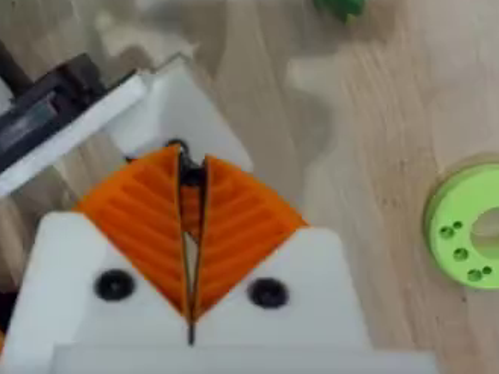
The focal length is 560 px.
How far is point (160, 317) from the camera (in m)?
0.129
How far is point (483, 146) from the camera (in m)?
0.380
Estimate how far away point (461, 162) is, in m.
0.384
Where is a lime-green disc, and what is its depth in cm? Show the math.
Location: (493, 215)
Edge pixels: (495, 164), (495, 288)
Span in pixels = 288 - 164 = 124 px
True span: about 8.8 cm
Distance from the camera = focal length * true span / span in pixels = 560 * 8.8 / 124 = 39.7 cm
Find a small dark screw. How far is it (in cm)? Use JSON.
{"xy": [116, 282], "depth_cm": 13.9}
